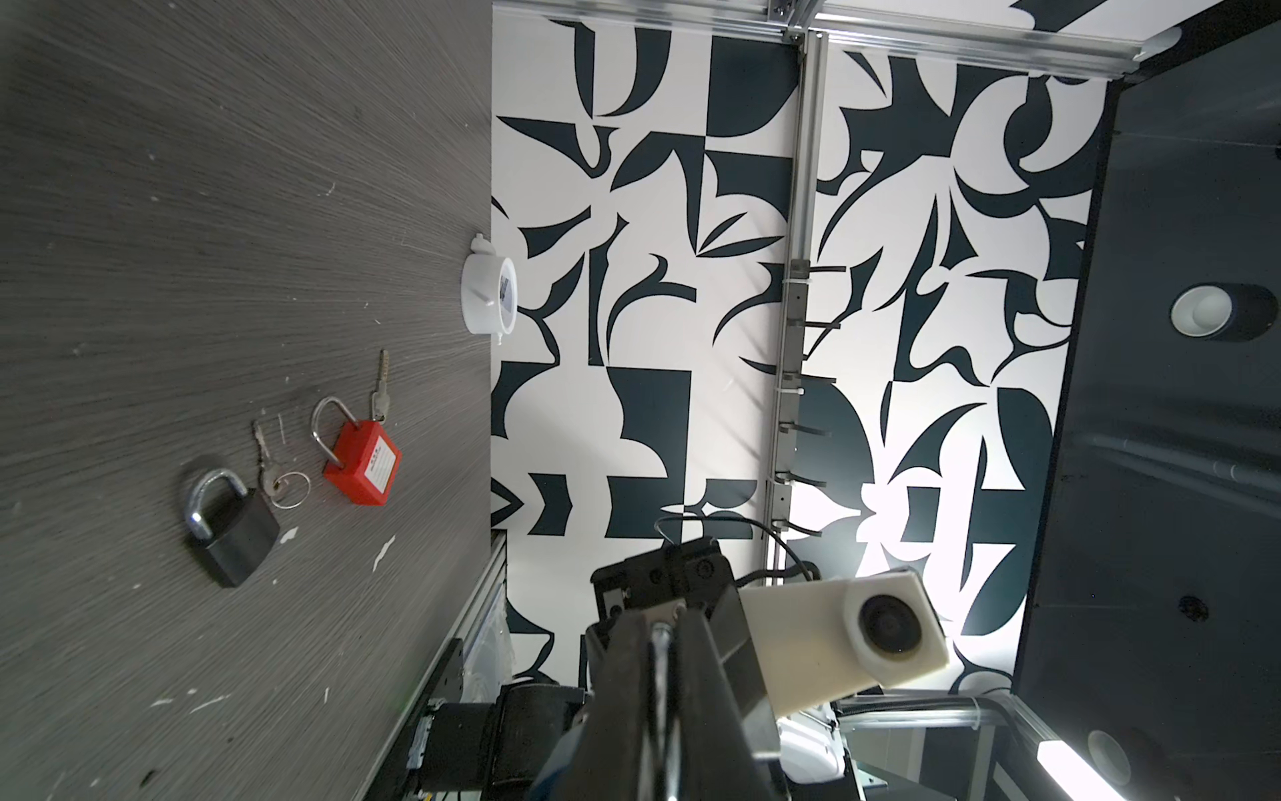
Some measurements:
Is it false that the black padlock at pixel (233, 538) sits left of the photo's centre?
No

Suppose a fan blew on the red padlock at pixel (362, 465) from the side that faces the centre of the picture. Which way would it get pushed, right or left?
Left

